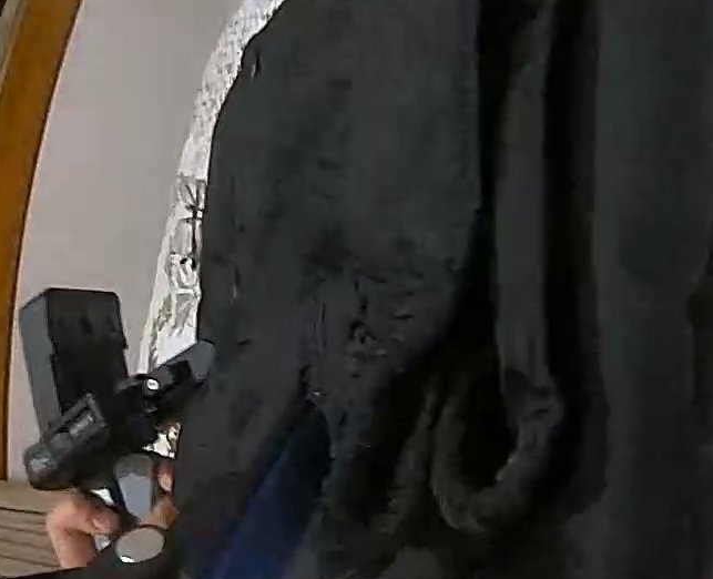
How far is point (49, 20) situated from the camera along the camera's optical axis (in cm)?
150.3

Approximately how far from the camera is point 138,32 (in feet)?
5.158

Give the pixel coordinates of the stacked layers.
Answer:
(505, 155)

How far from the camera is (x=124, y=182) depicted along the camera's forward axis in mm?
1598

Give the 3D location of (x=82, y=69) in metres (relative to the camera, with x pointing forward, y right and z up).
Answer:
(1.544, -0.710, 0.510)

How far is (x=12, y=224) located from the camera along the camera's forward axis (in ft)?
5.017

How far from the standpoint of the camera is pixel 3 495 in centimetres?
121.2

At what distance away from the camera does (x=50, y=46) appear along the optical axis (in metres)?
1.513

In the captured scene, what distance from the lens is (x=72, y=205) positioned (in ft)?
5.148

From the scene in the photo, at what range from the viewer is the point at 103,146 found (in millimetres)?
1578

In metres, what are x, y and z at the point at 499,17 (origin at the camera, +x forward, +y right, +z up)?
(0.132, 0.028, 0.057)

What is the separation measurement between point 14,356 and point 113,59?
2.479ft
